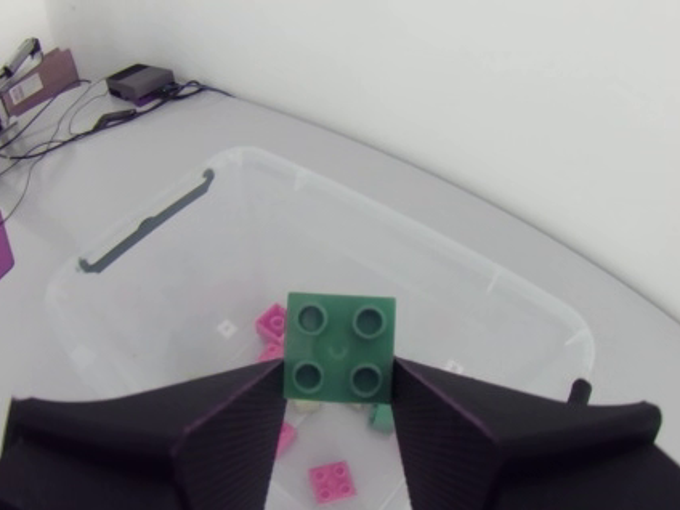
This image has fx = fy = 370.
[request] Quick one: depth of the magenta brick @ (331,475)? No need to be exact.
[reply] 254 millimeters.
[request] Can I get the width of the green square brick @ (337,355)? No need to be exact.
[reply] 30 millimeters.
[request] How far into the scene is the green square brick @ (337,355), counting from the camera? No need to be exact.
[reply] 99 millimeters.
